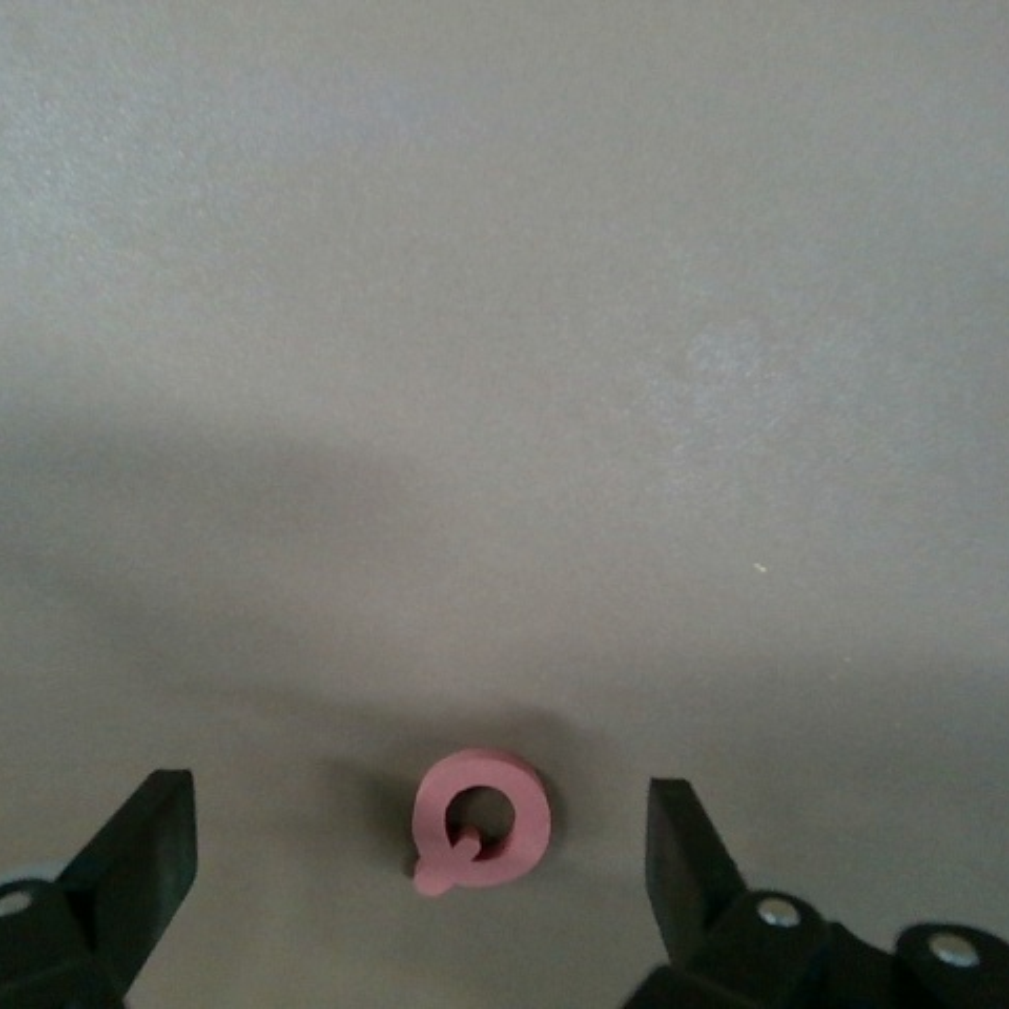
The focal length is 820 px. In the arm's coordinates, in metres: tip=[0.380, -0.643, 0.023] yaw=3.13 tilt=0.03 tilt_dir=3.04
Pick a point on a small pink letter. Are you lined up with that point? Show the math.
Small pink letter: pixel (478, 818)
Going straight down, the gripper lands at: (426, 773)
Offset right in the picture ≈ 0.012 m
Offset up in the picture ≈ -0.014 m
Picture right, in the arm's axes = (cos(yaw), sin(yaw)) = (cos(3.13), sin(3.13)) = (-1.000, 0.012)
Picture up, in the arm's axes = (-sin(yaw), cos(yaw)) = (-0.012, -1.000)
Move = offset right × picture right + offset up × picture up = 0.012 × (-1.000, 0.012) + (-0.014) × (-0.012, -1.000) = (-0.012, 0.014) m
Target = tip + move = (0.380, -0.643) + (-0.012, 0.014) = (0.368, -0.629) m
Length of the move = √((-0.012)² + 0.014²) = 0.018 m
Lined up (within 0.02 m)? 0.018 < 0.02, so yes
